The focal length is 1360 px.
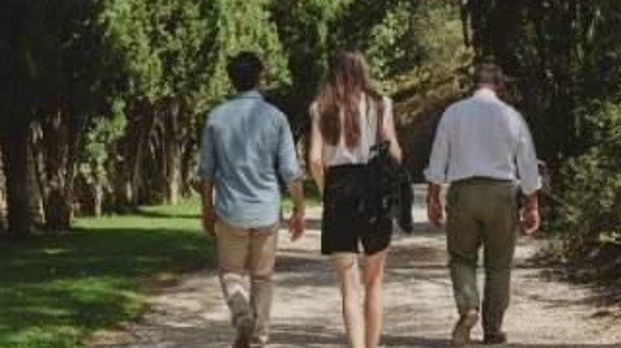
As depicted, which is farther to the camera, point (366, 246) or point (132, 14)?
point (132, 14)

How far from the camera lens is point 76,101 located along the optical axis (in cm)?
1995

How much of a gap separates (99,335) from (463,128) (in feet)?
11.8

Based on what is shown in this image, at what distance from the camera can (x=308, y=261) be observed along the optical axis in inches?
701

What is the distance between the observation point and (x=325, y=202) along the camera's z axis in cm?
850

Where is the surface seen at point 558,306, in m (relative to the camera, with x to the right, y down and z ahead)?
(2.25, 1.20, 12.28)

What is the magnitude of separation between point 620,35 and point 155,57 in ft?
34.4

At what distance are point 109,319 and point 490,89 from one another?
4.15 meters

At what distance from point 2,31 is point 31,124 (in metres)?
4.87

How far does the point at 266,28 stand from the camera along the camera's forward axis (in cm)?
2981

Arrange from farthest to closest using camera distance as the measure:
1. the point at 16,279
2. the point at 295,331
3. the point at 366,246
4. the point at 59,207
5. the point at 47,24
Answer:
1. the point at 59,207
2. the point at 47,24
3. the point at 16,279
4. the point at 295,331
5. the point at 366,246

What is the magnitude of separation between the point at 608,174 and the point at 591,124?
120 inches

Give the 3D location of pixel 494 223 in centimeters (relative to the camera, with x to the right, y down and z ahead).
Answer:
(131, 35, 963)

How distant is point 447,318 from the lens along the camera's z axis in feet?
38.3

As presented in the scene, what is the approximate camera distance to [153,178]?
1220 inches

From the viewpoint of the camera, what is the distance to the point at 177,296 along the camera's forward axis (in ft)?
45.8

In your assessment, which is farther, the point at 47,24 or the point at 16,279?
the point at 47,24

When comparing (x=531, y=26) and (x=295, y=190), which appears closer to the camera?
(x=295, y=190)

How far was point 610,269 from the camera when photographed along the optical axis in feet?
44.4

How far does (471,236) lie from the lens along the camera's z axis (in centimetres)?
970

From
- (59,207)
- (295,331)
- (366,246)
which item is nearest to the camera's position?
(366,246)

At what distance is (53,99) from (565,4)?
701cm

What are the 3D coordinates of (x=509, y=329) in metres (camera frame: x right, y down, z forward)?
(1.60, 1.25, 10.89)
